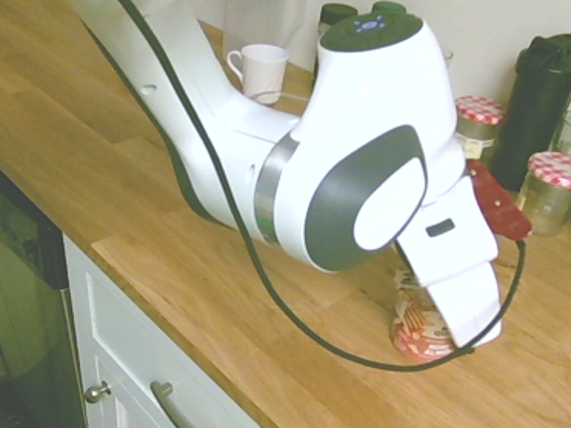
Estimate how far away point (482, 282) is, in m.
0.45
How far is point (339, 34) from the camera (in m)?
0.39
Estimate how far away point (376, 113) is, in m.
0.38
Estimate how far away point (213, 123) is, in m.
0.44
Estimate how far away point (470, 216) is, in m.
0.45
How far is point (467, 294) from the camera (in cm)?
45.2
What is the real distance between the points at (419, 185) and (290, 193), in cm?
9.2
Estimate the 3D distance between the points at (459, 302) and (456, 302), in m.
0.002
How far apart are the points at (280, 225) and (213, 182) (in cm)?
7.6
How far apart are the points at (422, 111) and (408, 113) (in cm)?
1.2
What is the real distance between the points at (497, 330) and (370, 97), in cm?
22.1
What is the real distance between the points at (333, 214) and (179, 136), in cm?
13.6
